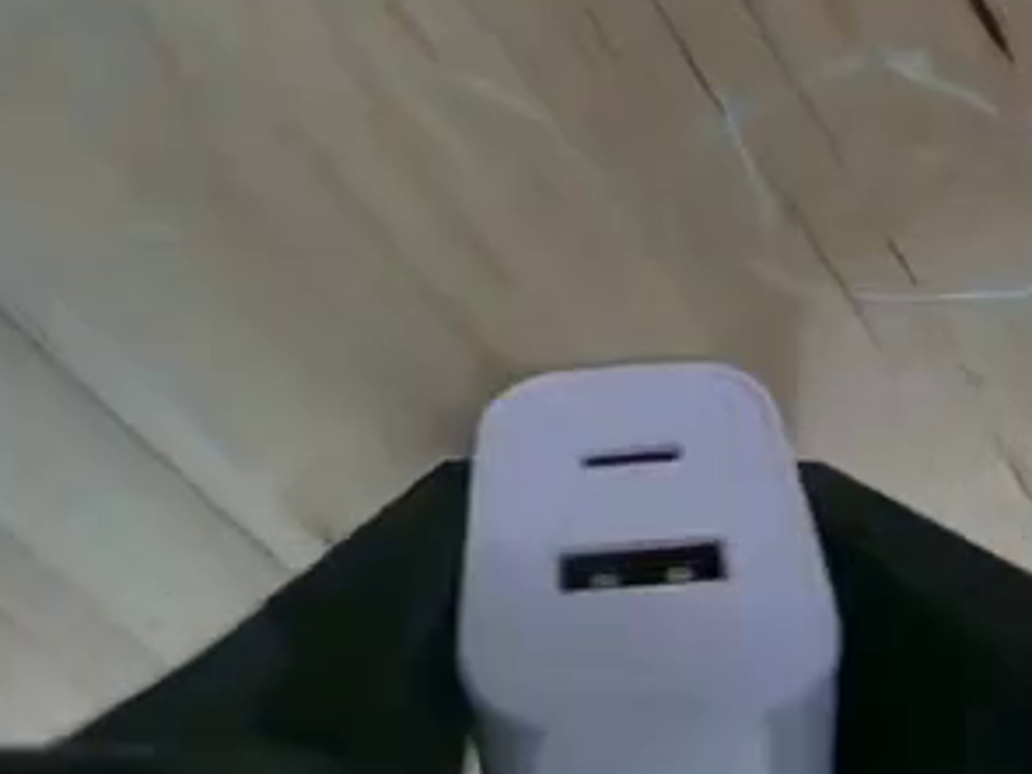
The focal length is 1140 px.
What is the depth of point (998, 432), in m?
0.118
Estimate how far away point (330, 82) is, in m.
0.097
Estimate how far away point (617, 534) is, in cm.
8.8
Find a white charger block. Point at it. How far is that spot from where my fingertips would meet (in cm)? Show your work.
Where the fingertips would meet: at (679, 519), depth ≈ 10.9 cm
White charger block: at (631, 614), depth ≈ 8.2 cm
Ahead = object depth - fingertip depth = 8.2 - 10.9 = -2.7 cm
Right of the fingertips ≈ -0.6 cm
Down from the fingertips ≈ 0.2 cm
Straight-line distance = √(ahead² + right² + down²) = √((-2.7)² + (-0.6)² + 0.2²) = 2.8 cm
